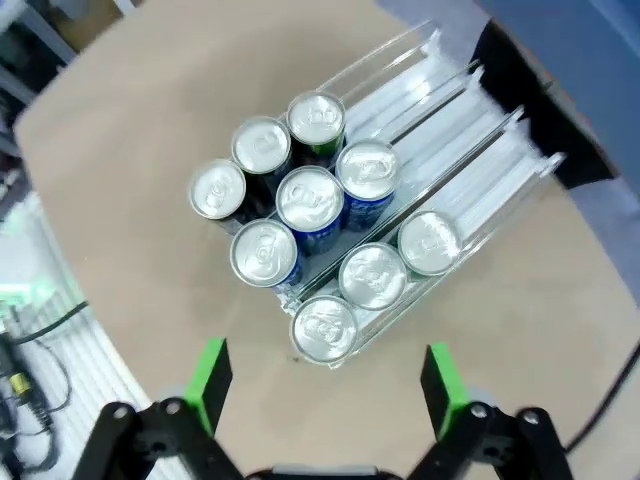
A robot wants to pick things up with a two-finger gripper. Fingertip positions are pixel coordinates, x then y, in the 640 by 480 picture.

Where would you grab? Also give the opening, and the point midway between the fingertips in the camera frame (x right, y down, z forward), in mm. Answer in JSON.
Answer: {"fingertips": [[503, 109], [513, 131]], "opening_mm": 35, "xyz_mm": [252, -170, 412]}

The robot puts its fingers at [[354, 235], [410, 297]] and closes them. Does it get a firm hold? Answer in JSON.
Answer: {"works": true}

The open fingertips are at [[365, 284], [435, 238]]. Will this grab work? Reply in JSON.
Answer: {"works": false, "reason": "too_narrow"}

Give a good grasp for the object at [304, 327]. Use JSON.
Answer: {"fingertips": [[341, 245], [397, 313]]}

